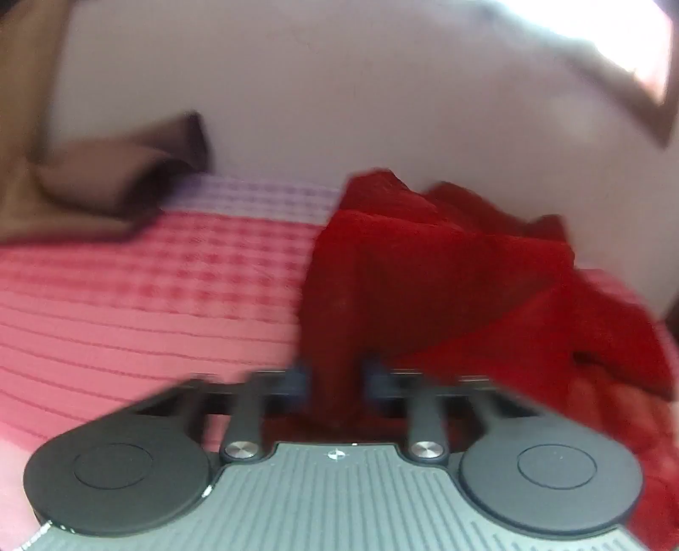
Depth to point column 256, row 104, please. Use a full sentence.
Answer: In camera coordinates, point column 256, row 104 has a depth of 364 millimeters.
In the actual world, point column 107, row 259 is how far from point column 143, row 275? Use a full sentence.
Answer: From point column 107, row 259 to point column 143, row 275 it is 53 millimeters.
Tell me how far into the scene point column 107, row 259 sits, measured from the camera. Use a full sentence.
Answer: Relative to the camera, point column 107, row 259 sits at a depth of 253 millimeters.
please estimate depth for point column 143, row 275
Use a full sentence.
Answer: The distance from the camera to point column 143, row 275 is 252 millimeters.
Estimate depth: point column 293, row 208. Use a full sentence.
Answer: The camera sees point column 293, row 208 at a depth of 388 millimeters.
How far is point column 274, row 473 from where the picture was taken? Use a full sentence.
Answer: Point column 274, row 473 is at a depth of 56 millimeters.
